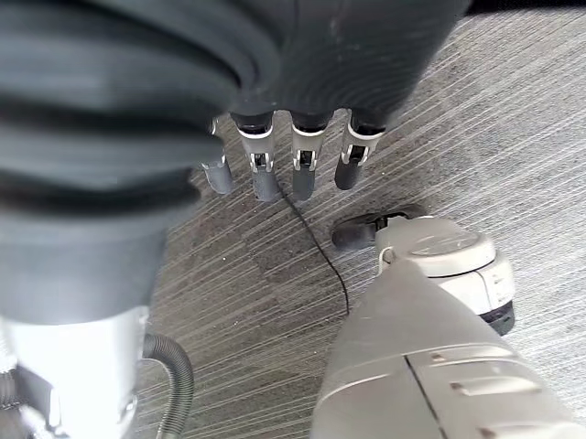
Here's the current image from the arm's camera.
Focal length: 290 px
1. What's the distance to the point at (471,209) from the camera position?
It's about 54.6 cm away.
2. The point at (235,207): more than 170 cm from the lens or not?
no
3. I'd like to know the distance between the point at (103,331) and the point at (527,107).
Somewhere around 67.3 cm.
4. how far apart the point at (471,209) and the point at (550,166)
About 13.9 cm, straight-line.
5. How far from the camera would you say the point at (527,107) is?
I'd estimate 49.1 cm.
